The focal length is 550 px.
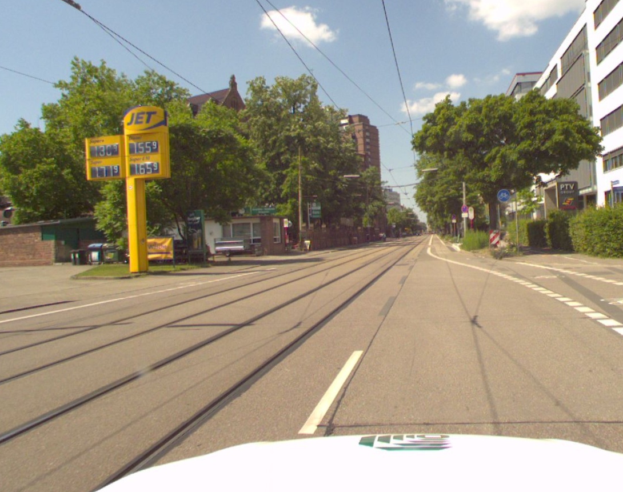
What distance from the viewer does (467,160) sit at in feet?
92.6

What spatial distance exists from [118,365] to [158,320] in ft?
14.9

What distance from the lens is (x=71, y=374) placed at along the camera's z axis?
7.25 meters

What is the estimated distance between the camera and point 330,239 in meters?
71.3

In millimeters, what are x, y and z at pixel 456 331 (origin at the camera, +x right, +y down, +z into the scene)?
(2151, 1224, 7886)

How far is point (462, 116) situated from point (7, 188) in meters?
35.7

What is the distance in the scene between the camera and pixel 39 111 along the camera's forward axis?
53.1 metres

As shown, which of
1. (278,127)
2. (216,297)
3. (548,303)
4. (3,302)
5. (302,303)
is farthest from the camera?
(278,127)

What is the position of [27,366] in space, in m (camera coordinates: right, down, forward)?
(-3.61, 1.53, 7.99)

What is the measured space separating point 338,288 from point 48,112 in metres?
45.8

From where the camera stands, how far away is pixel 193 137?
34.3 meters

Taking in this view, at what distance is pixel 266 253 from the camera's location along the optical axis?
48510 mm

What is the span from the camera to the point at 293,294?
15424 millimetres

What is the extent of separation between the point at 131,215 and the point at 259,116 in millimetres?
44562

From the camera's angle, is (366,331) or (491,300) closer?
(366,331)

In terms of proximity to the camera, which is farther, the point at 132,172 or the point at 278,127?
the point at 278,127

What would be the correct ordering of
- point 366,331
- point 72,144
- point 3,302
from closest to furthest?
point 366,331, point 3,302, point 72,144

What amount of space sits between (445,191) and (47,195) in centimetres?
4011

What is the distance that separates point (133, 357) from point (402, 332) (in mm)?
3707

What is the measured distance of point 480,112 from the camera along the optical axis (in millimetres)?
29376

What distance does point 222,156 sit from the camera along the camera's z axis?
37849mm

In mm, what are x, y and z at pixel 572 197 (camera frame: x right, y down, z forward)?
(25621, -4672, 50597)

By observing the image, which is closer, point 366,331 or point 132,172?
point 366,331
